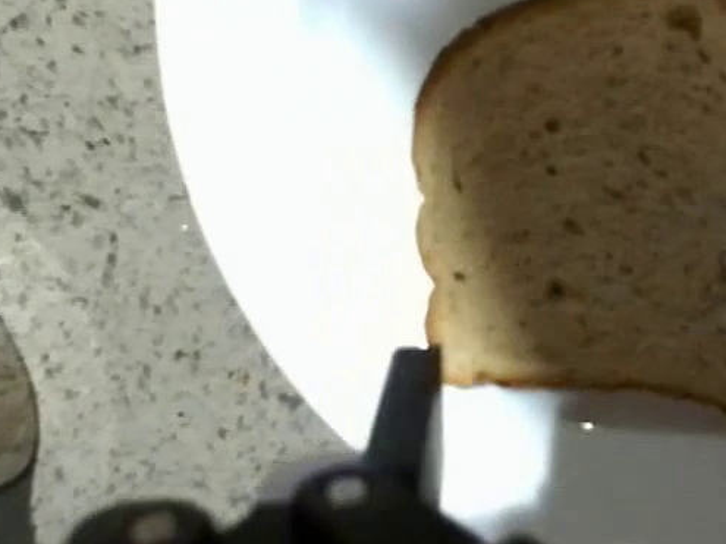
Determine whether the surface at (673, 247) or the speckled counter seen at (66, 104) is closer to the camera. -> The surface at (673, 247).
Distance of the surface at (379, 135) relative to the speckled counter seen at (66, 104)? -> 4 in.
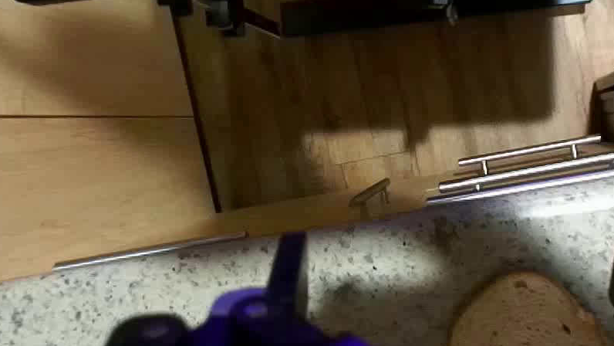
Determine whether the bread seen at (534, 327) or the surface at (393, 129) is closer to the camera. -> The bread seen at (534, 327).
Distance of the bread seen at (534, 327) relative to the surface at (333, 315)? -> 5 in.
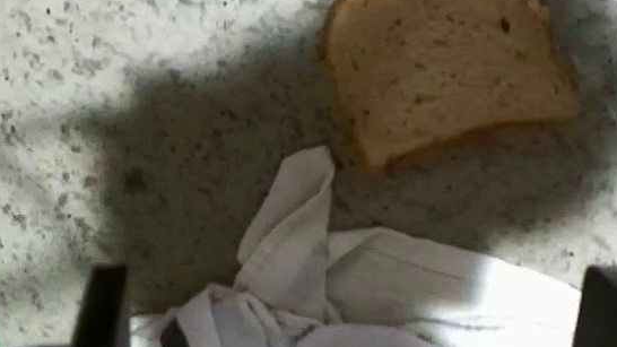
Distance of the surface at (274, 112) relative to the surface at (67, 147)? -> 4 in.
